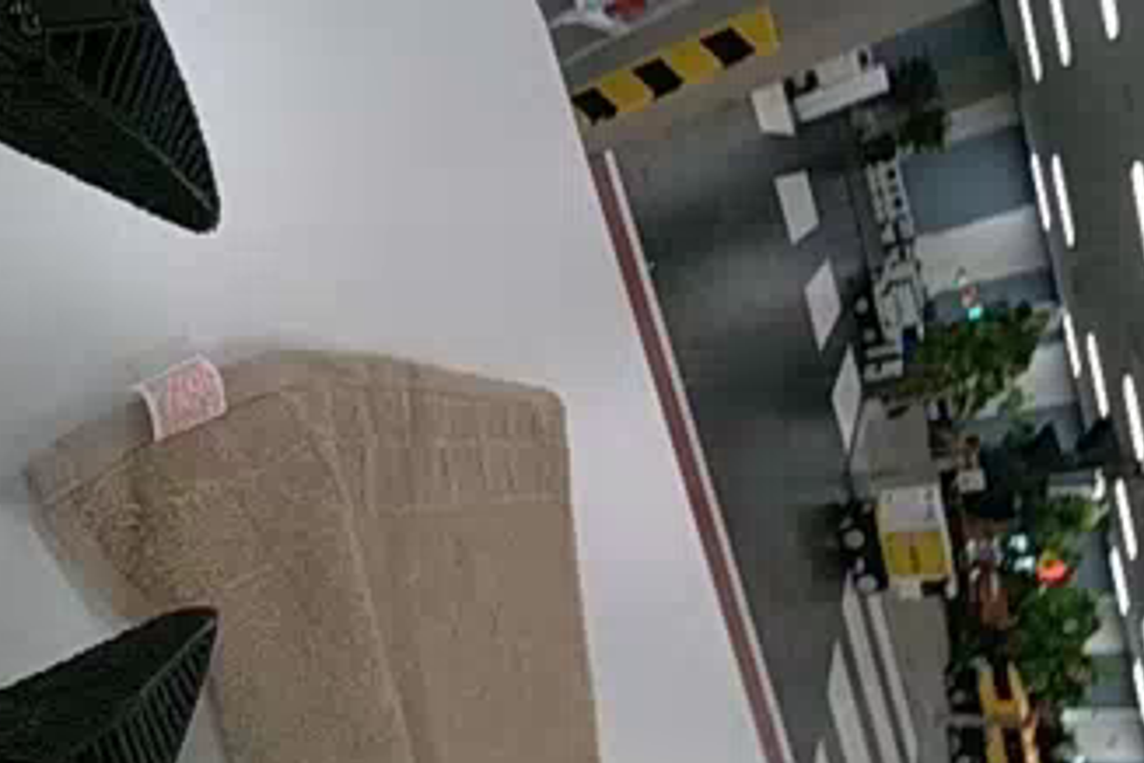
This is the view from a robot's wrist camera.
(1) For the small pink-and-white tag at (180, 393), is its width over 6.6 centimeters? (yes/no)
Solution: no
(2) What is the distance between the camera and the small pink-and-white tag at (180, 393)? Answer in a sentence.
Solution: The depth is 26.9 centimeters.
